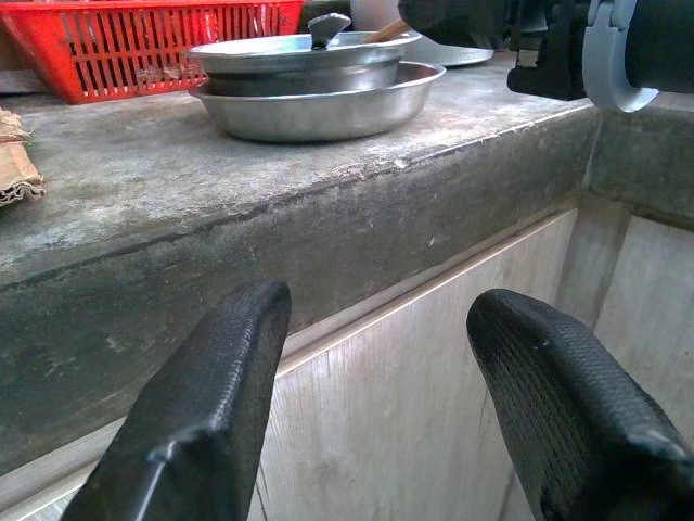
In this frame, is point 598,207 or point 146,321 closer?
point 146,321

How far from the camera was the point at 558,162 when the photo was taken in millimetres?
334

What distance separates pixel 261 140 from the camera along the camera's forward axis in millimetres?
262

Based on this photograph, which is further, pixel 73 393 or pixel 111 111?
pixel 111 111

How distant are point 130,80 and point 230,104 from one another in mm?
261

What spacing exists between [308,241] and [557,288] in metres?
0.32

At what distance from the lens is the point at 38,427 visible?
164mm

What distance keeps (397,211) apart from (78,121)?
28.3 centimetres

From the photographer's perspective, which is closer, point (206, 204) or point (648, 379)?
point (206, 204)

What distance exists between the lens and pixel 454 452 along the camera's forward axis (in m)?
0.42

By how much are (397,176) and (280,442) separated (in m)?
0.16

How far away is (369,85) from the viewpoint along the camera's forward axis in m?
0.26

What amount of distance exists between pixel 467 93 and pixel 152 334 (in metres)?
0.34

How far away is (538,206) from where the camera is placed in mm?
343

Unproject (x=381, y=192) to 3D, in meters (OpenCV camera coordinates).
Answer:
(0.016, -0.035, 0.225)

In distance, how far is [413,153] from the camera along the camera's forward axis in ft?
0.79

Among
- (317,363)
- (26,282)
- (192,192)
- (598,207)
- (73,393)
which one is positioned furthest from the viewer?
(598,207)

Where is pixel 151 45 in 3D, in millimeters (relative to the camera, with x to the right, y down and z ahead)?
(-195, -212, 429)

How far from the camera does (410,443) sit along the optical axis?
14.17 inches

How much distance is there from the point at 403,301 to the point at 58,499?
0.20 metres

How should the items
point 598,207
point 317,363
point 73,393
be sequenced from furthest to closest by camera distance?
point 598,207
point 317,363
point 73,393

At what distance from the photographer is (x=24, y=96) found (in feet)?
1.54

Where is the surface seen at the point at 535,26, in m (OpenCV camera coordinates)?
(0.073, -0.092, 0.171)
